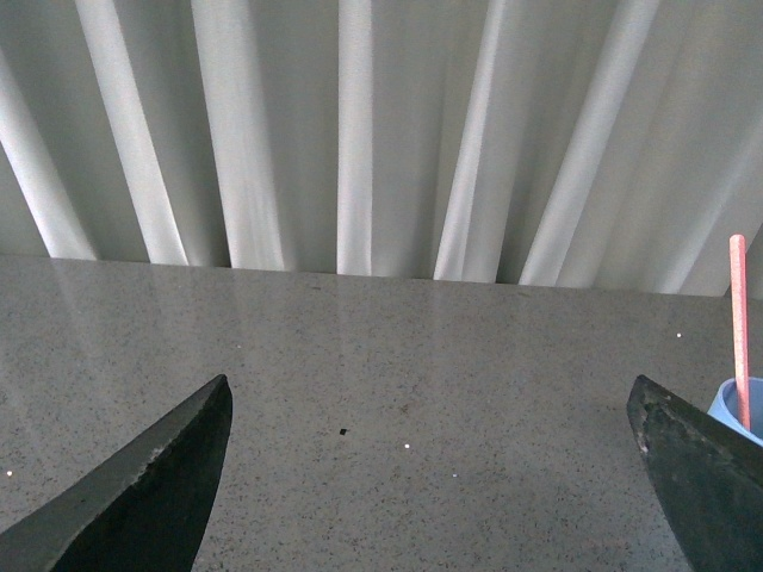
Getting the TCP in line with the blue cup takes 0.232 m to the right and 0.166 m down.
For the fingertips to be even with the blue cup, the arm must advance 0.168 m.
